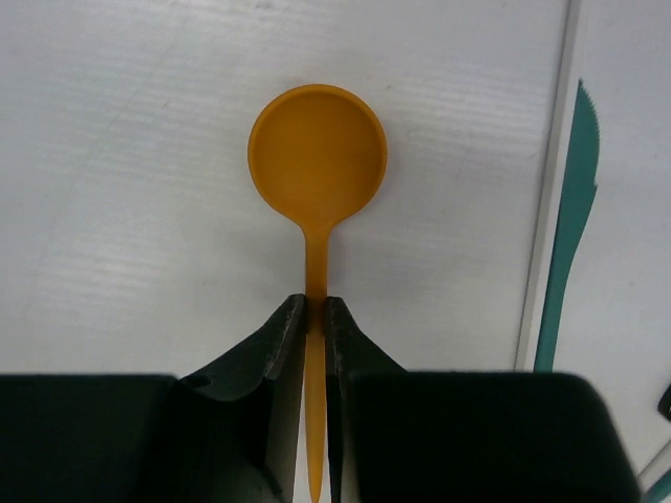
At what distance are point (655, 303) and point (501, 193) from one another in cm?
8.8

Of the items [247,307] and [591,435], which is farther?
[247,307]

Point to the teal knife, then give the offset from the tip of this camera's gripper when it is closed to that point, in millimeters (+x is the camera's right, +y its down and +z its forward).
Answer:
(571, 220), offset (94, -31, 0)

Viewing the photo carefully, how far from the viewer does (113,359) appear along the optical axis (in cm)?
16.2

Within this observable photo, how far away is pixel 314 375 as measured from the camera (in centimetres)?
15.1

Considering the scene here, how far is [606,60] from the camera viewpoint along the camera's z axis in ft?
0.422

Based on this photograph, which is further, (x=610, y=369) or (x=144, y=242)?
(x=610, y=369)

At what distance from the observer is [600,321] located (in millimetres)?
169

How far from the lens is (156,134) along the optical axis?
12.9 centimetres

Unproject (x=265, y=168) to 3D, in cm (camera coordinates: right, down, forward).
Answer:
(-2.0, -2.7, 12.5)

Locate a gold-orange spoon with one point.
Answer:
(316, 157)

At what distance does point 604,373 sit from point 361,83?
0.164 m

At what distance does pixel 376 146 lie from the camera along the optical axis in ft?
0.405

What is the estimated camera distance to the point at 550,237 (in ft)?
0.499

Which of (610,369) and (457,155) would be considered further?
(610,369)

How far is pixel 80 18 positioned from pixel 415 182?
4.41 inches

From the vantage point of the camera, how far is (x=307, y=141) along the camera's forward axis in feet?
0.402

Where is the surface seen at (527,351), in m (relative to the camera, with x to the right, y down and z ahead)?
(0.083, 0.040, 0.173)

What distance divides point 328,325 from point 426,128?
2.80 inches
